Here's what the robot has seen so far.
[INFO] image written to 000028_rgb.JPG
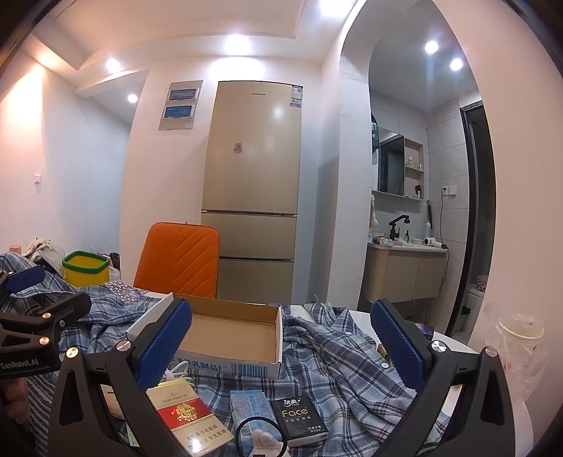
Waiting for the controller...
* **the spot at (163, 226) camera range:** 2.5 feet
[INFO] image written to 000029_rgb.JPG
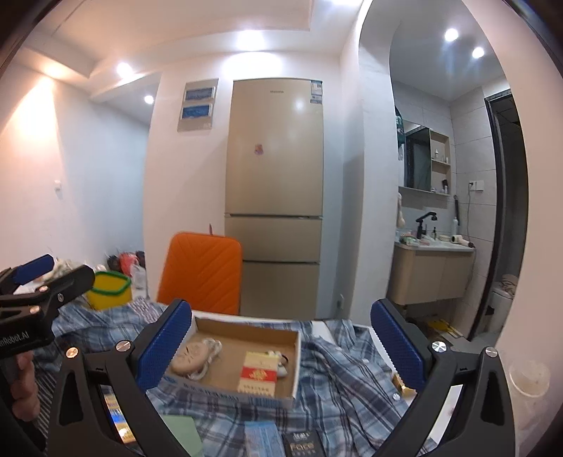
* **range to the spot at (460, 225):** 5.0 feet
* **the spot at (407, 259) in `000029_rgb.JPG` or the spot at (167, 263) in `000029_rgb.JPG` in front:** the spot at (167, 263) in `000029_rgb.JPG`
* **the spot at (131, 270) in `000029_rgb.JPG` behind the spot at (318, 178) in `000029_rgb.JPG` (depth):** 3.5 feet
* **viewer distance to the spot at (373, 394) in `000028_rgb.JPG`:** 0.7 feet
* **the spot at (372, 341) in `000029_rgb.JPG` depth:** 1.3 feet
